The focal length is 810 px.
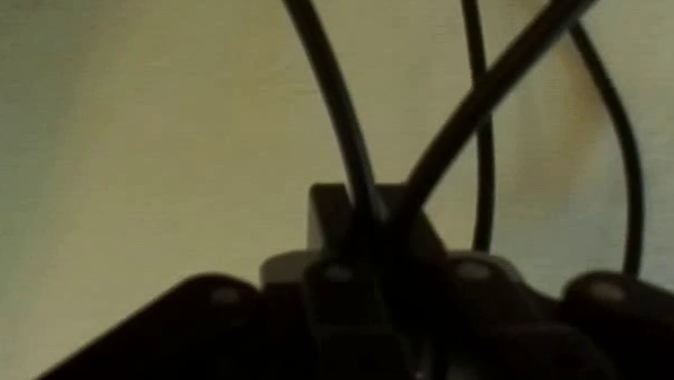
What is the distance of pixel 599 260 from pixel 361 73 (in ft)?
0.32

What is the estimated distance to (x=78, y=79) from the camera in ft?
0.94

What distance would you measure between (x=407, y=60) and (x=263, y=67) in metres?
0.05

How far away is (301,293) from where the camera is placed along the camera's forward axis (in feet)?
0.42

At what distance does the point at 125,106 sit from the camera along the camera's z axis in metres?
0.28

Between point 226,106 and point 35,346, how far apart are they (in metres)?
0.10

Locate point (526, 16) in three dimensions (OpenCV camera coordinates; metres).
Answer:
(0.064, -0.060, 0.288)

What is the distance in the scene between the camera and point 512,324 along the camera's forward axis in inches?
4.47

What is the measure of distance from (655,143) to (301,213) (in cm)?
11.3

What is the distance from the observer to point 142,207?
276 mm

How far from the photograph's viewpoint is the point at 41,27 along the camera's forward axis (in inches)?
11.50

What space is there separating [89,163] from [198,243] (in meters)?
0.05

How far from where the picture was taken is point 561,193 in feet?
0.89

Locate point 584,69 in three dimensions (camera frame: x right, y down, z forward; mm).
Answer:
(80, -40, 280)

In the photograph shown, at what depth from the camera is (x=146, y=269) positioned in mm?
271

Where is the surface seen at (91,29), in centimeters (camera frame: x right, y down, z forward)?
(-9.1, -6.0, 29.1)

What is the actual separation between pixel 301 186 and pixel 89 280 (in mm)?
79

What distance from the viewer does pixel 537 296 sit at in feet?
0.44
